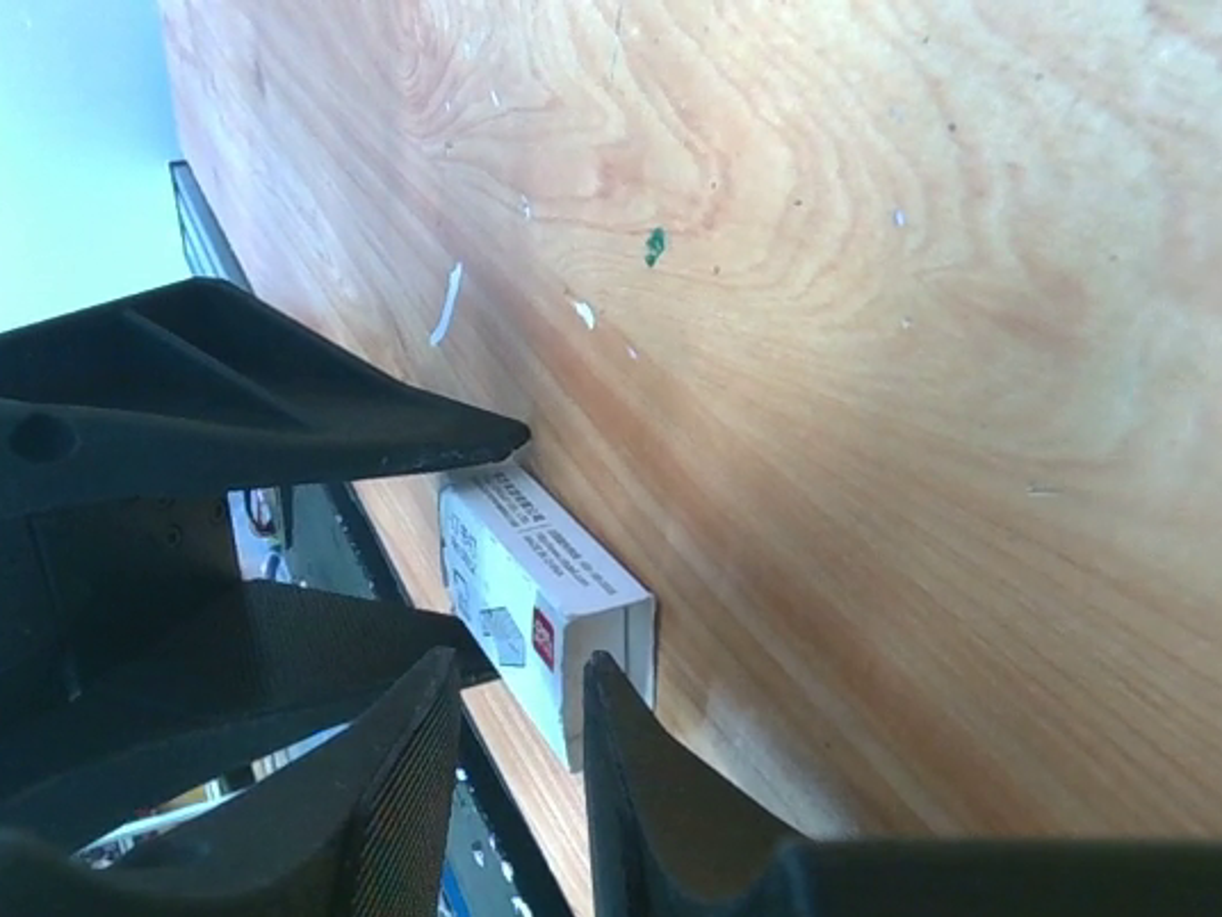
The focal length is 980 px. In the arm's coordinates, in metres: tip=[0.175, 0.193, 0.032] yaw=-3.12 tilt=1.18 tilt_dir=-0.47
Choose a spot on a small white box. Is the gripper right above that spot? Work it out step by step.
Small white box: pixel (550, 603)
Spot straight below the gripper: (560, 660)
Gap right in the image ≈ -0.004 m
Gap up in the image ≈ 0.008 m
Image right, in the arm's axes = (cos(yaw), sin(yaw)) = (cos(-3.12), sin(-3.12)) = (-1.000, -0.022)
Image up, in the arm's axes = (-sin(yaw), cos(yaw)) = (0.022, -1.000)
Move = gap right * image right + gap up * image up = -0.004 * (-1.000, -0.022) + 0.008 * (0.022, -1.000) = (0.004, -0.008) m
Target = tip + move = (0.175, 0.193) + (0.004, -0.008) = (0.179, 0.185) m
Distance to move = sqrt(0.004^2 + (-0.008)^2) = 0.009 m
Lined up (within 0.02 m)? 0.009 < 0.02, so yes
